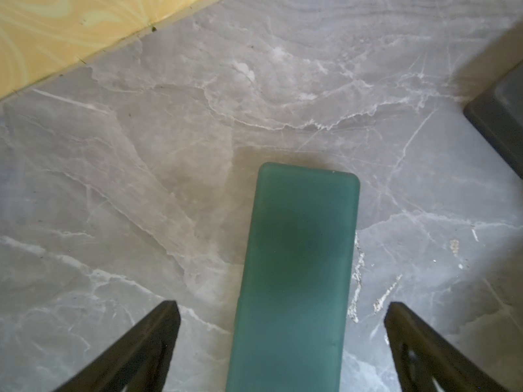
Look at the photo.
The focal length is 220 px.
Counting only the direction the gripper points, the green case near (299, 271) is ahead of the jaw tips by 4.1cm.
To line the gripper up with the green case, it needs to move 1.4cm right.
